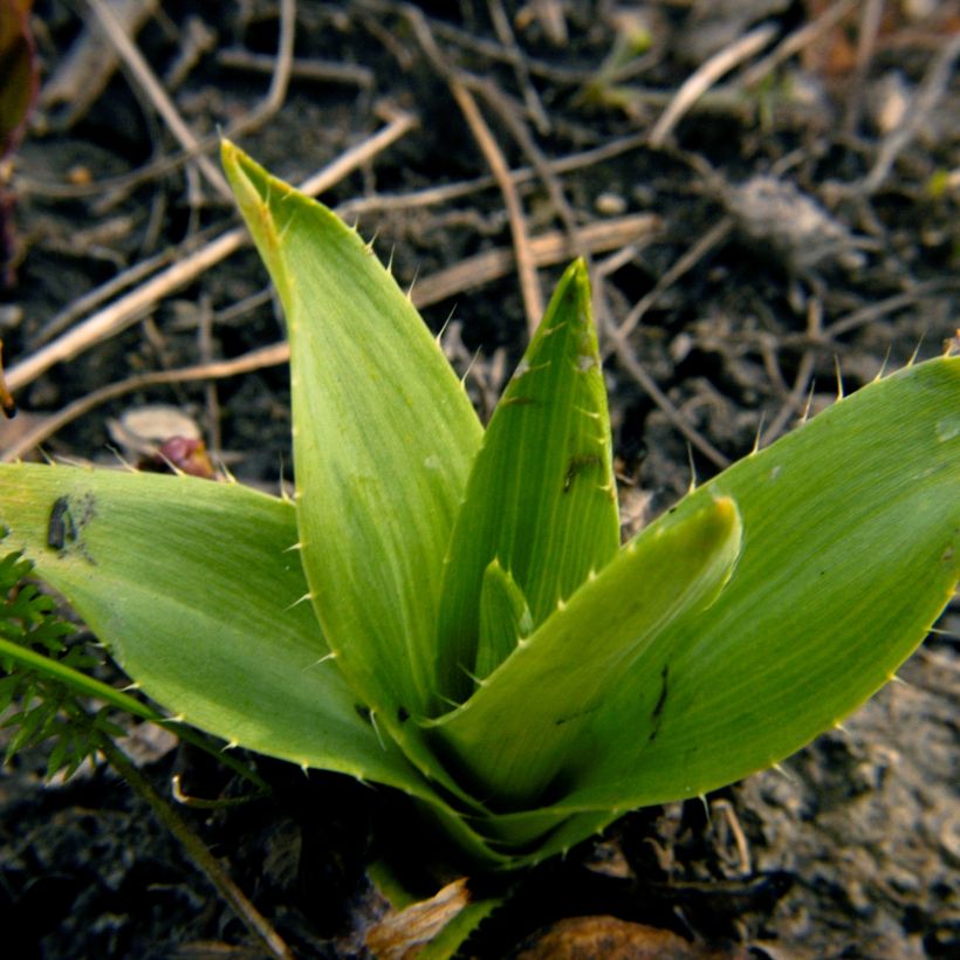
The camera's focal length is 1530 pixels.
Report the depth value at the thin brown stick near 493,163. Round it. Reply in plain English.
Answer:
The z-distance from the camera to the thin brown stick near 493,163 is 29 cm.
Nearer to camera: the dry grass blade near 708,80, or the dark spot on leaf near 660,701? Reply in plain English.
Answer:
Measured from the camera, the closer of the dry grass blade near 708,80 and the dark spot on leaf near 660,701 is the dark spot on leaf.
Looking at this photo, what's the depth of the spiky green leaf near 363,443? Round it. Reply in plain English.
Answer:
The estimated depth of the spiky green leaf near 363,443 from the camera is 18 cm.
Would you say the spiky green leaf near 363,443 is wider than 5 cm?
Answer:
No
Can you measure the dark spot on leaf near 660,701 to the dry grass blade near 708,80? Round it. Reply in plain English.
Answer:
Taking depth into account, the dark spot on leaf near 660,701 and the dry grass blade near 708,80 are 17 cm apart.
